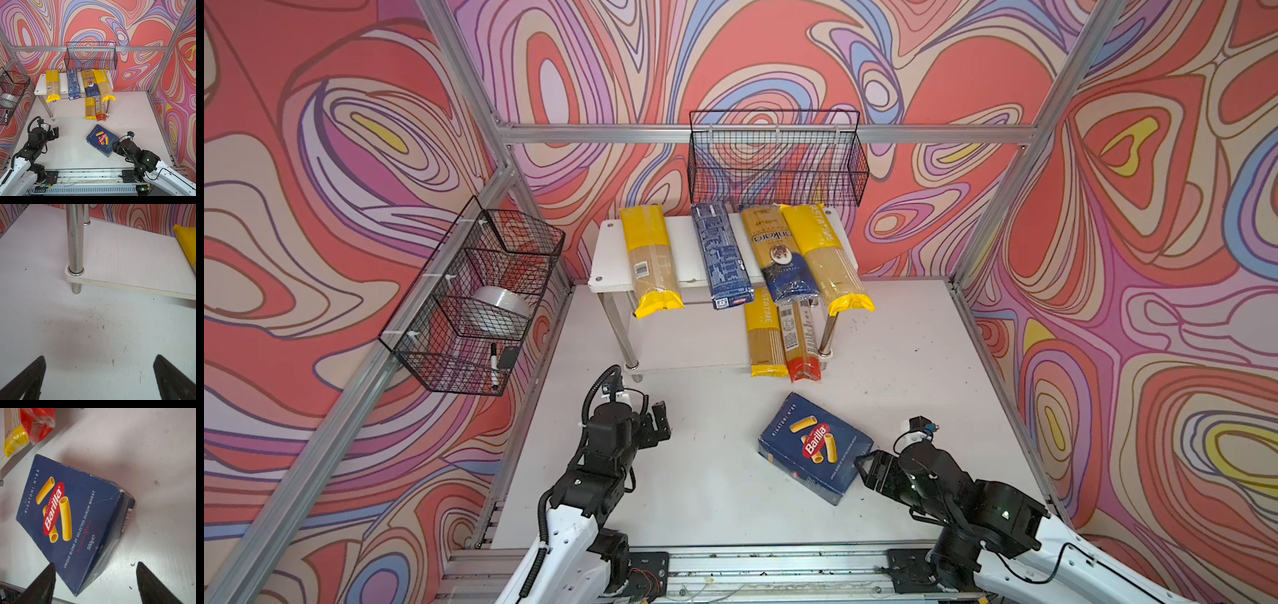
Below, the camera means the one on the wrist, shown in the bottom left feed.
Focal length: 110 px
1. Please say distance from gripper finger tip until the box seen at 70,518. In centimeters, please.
7.5
